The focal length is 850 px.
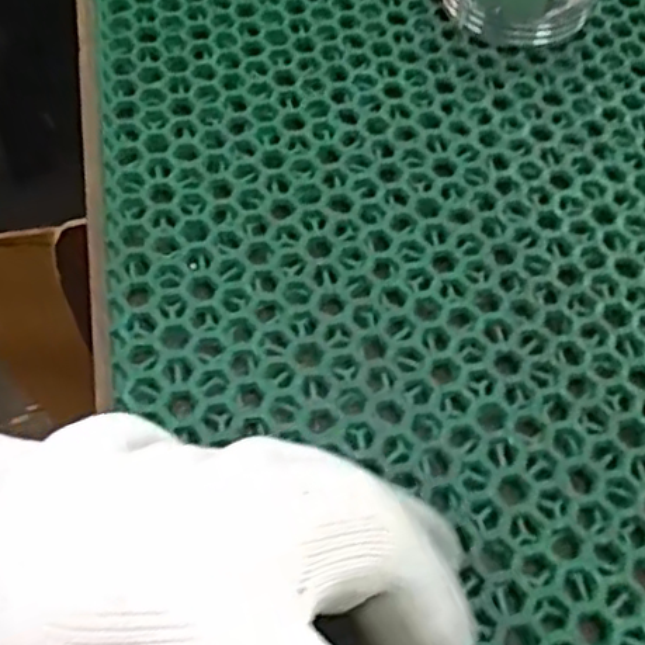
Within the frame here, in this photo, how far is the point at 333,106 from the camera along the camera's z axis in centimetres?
33.0

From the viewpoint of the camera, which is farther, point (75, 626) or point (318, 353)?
point (318, 353)

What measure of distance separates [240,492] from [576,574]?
4.21 inches

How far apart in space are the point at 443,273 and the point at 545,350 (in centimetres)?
4.3

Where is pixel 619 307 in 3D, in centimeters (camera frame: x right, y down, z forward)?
(10.0, -0.5, 28.8)

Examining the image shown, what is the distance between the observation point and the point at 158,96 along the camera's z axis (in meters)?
0.326

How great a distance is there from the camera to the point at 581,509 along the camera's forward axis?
0.250 metres

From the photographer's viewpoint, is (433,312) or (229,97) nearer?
(433,312)

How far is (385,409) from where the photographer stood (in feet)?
0.869

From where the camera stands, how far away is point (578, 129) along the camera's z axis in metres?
0.329

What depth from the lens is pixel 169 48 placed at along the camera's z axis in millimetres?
338

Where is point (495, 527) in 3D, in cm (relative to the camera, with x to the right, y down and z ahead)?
(5.0, 5.9, 24.6)

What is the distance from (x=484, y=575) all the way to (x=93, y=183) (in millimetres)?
190

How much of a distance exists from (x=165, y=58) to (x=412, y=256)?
0.428 feet

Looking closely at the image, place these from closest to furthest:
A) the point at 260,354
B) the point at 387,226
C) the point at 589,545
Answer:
the point at 589,545, the point at 260,354, the point at 387,226

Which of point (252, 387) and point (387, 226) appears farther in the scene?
point (387, 226)

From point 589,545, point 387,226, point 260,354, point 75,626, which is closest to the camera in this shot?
point 75,626

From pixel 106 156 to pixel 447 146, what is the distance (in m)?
0.127

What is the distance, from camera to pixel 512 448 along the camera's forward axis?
10.18 inches

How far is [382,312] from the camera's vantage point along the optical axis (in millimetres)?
282

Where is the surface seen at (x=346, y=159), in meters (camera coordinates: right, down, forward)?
(0.009, -0.061, 0.317)

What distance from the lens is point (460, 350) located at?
276mm

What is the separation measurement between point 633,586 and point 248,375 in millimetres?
128
